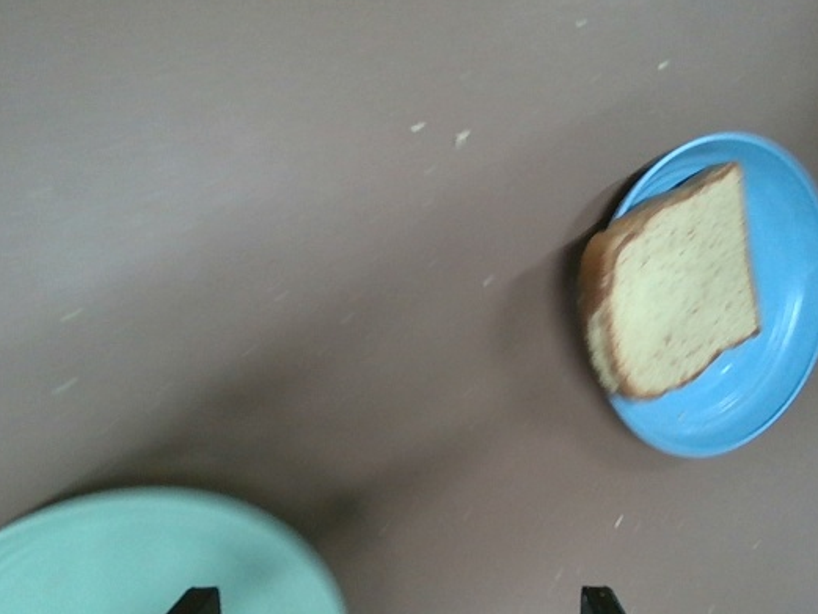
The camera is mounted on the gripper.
### Would the right arm have the shorter reach to the blue plate at (710, 416), if arms stood at the photo's left and right edges?
yes

### If the arm reached for the image centre instead of the blue plate at (710, 416), which way would it need to shift to reach the blue plate at (710, 416), left or right?
right

